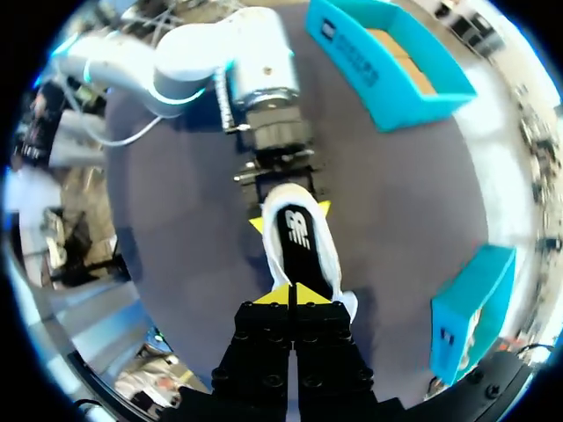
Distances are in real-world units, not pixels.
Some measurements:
Between the spot at (x=408, y=82) and the spot at (x=280, y=153), the distance is 0.23 m.
Of the spot at (x=408, y=82) and the spot at (x=401, y=344), the more distant from the viewpoint is the spot at (x=401, y=344).
The camera's distance to the spot at (x=156, y=237) comes out to 0.30 m.
Seen from the camera, the spot at (x=280, y=153) lies at a depth of 0.21 m.
